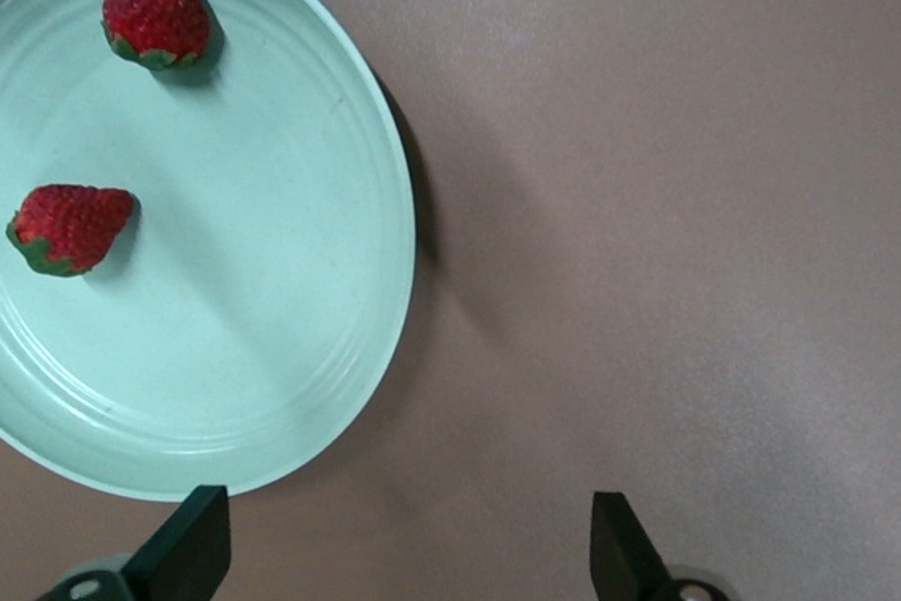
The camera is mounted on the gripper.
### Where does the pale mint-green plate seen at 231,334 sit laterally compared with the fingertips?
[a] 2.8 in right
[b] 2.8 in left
b

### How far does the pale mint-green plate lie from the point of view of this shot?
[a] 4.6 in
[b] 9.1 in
b

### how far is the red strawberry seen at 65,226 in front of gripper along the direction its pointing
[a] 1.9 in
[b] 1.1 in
a

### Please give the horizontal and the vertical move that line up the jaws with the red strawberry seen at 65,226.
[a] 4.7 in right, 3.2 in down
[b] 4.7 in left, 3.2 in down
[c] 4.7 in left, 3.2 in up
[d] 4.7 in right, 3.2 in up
c

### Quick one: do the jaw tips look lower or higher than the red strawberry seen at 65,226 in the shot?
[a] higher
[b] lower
b

